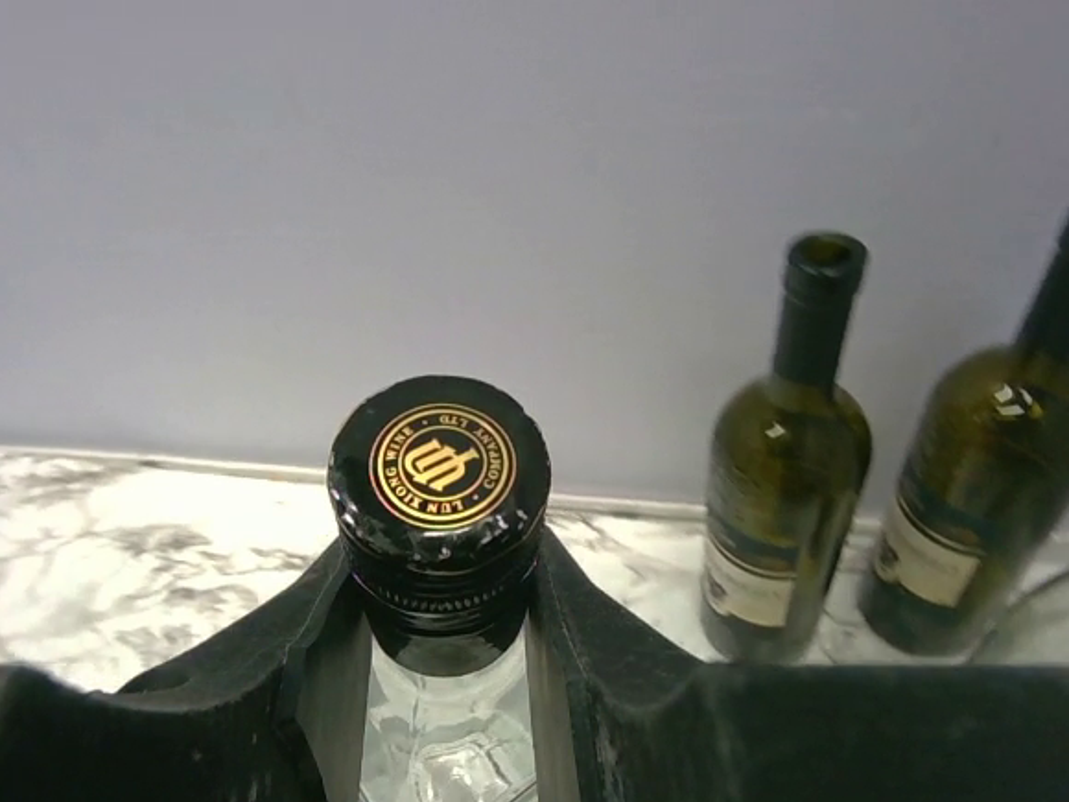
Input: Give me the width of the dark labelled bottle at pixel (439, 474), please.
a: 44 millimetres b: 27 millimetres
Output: b: 27 millimetres
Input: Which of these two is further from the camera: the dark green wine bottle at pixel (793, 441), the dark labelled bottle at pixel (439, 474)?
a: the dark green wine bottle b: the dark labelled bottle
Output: a: the dark green wine bottle
